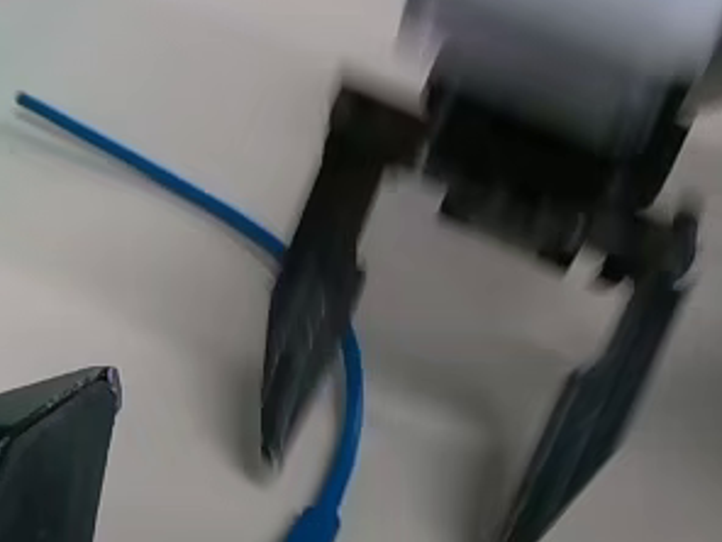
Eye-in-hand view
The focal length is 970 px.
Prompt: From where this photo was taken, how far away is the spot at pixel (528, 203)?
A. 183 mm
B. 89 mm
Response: A

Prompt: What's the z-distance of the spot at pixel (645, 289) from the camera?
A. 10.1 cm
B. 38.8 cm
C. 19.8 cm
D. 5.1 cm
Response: C

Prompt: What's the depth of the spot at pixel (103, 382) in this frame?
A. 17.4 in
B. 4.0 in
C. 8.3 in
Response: B

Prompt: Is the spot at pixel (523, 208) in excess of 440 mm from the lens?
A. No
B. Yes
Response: A

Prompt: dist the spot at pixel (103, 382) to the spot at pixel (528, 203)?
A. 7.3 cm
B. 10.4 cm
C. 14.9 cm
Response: B

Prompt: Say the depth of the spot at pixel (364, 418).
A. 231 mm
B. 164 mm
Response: A

